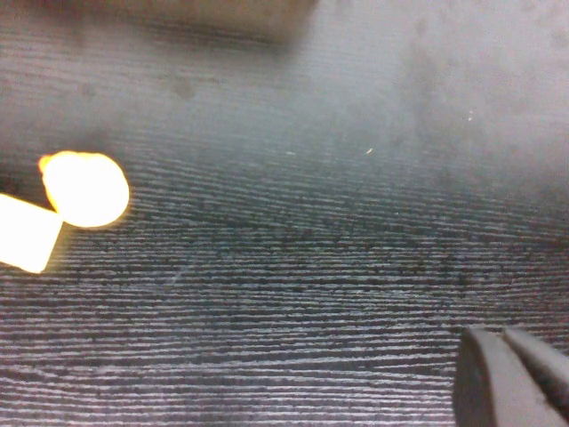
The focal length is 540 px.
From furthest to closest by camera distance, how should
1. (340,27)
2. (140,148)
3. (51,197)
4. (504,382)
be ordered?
1. (340,27)
2. (140,148)
3. (51,197)
4. (504,382)

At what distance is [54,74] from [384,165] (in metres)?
0.244

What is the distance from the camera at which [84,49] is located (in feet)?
1.218

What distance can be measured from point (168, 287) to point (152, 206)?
5.7 centimetres

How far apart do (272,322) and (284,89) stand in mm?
172

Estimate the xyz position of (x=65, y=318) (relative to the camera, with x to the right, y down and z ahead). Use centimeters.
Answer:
(-14.1, 6.0, 35.2)

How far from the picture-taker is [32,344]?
34.6 cm

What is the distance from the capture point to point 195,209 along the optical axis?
14.93 inches

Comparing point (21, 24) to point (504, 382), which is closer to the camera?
point (504, 382)

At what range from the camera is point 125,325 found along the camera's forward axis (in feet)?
1.185

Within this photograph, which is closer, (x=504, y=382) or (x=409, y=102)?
(x=504, y=382)

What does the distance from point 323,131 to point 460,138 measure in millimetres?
116

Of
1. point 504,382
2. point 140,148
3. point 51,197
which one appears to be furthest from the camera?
point 140,148

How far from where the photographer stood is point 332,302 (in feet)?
1.302

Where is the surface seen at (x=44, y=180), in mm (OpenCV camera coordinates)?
(-142, -27, 325)

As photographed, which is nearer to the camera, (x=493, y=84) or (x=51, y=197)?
(x=51, y=197)

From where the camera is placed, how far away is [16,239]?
0.327 metres

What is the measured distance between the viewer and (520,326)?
430 millimetres

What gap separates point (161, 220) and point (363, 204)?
5.92 inches

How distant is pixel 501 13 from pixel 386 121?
146 millimetres

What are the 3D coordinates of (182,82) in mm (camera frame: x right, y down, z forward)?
(-71, -102, 386)

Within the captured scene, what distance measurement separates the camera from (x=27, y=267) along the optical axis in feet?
1.120

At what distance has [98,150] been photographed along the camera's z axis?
0.368 meters
